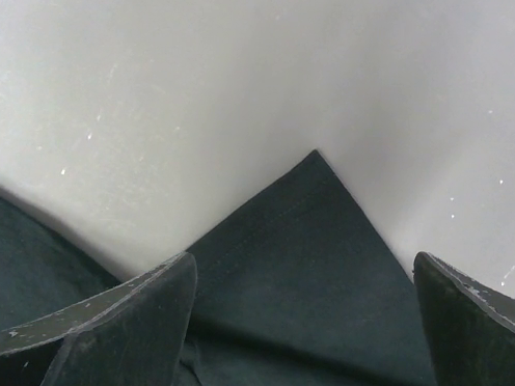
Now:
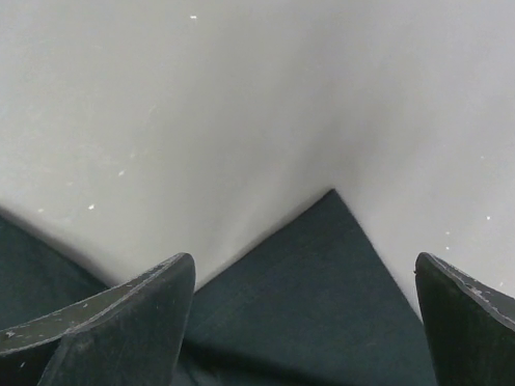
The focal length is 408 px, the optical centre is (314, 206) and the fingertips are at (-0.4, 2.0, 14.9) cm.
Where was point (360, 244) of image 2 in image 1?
[349, 209]
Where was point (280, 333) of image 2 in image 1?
[265, 305]
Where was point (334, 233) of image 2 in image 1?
[318, 197]
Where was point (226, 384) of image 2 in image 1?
[206, 355]
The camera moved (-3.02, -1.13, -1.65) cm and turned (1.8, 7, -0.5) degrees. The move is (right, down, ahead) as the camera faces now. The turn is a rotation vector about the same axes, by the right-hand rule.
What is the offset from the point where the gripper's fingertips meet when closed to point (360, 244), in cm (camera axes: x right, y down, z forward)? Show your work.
Match in image 1: (349, 209)
Lens distortion: small
With the camera's turn undone = (349, 209) rotated by (-1.8, -7, 0.5) degrees = (299, 222)
Parallax in x = 299 - 360 = -61 px
Pixels from centre = 299 - 314 = -15 px
Depth = (focal length * move right - pixels from centre * move ahead) / parallax = (408 * (-3.02) - (-15) * (-1.65)) / (-61) = (-1232.16 - 24.75) / (-61) = -1256.91 / (-61) = 20.6 cm
Right of the camera = (x - centre x) * depth / focal length = (360 - 314) * 20.6 / 408 = 2.3 cm
Down from the camera = (y - centre y) * depth / focal length = (244 - 206) * 20.6 / 408 = 1.9 cm
Offset = (right, down, depth) - fingertips = (2.3, 1.9, 20.6) - (-0.4, 2.0, 14.9) = (2.7, -0.1, 5.7) cm
Is that point where the fingertips would close? no
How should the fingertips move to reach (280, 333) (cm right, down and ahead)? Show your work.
Match in image 1: (265, 305)
Lens distortion: small
With the camera's turn undone = (265, 305) rotated by (-1.8, -7, 0.5) degrees = (212, 320)
Parallax in x = 212 - 280 = -68 px
Pixels from centre = 212 - 314 = -102 px
Depth = (focal length * move right - pixels from centre * move ahead) / parallax = (408 * (-3.02) - (-102) * (-1.65)) / (-68) = (-1232.16 - 168.3) / (-68) = -1400.46 / (-68) = 20.6 cm
Right of the camera = (x - centre x) * depth / focal length = (280 - 314) * 20.6 / 408 = -1.7 cm
Down from the camera = (y - centre y) * depth / focal length = (333 - 206) * 20.6 / 408 = 6.4 cm
Offset = (right, down, depth) - fingertips = (-1.7, 6.4, 20.6) - (-0.4, 2.0, 14.9) = (-1.3, 4.4, 5.7) cm
Is that point where the fingertips would close? no
